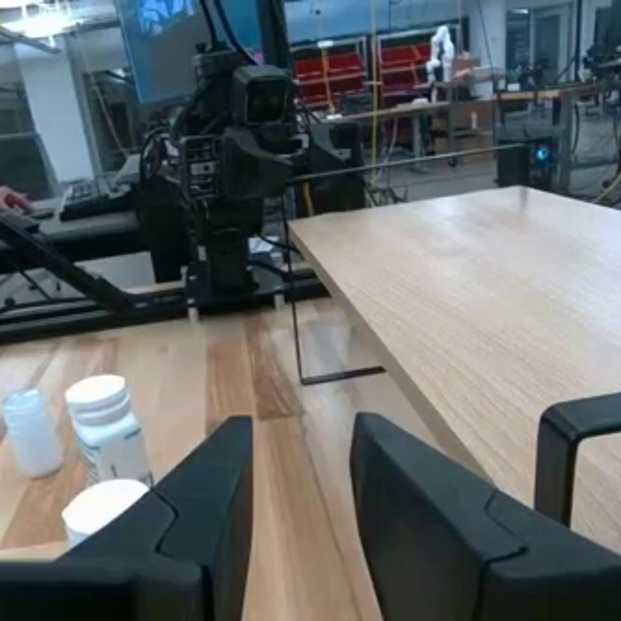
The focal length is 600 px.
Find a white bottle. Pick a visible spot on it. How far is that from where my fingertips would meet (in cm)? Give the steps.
Where the fingertips would meet: pixel (304, 441), depth ≈ 10.9 cm
White bottle: pixel (110, 436), depth ≈ 38.0 cm
Forward = object depth - fingertip depth = 38.0 - 10.9 = 27.1 cm
Right of the fingertips ≈ -9.6 cm
Down from the fingertips ≈ 4.3 cm
Distance = √(forward² + right² + down²) = √(27.1² + (-9.6)² + 4.3²) = 29.1 cm
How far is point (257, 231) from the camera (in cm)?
73.3
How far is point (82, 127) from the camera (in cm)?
394.4
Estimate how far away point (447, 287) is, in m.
0.282
